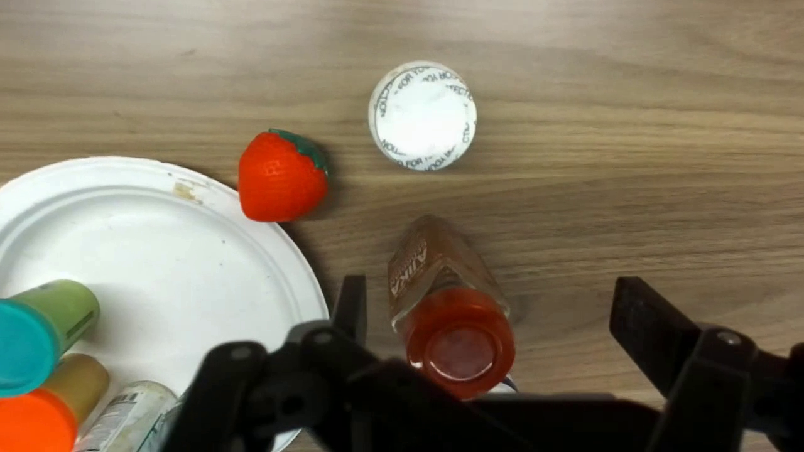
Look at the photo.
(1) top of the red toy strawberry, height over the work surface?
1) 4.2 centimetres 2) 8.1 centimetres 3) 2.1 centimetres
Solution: 1
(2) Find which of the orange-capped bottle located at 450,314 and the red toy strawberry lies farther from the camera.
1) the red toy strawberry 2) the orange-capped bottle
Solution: 1
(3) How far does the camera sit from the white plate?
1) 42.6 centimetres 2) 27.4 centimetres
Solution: 2
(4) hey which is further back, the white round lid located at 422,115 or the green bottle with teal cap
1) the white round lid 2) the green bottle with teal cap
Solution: 2
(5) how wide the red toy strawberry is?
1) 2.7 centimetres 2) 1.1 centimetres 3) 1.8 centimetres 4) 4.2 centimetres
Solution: 4
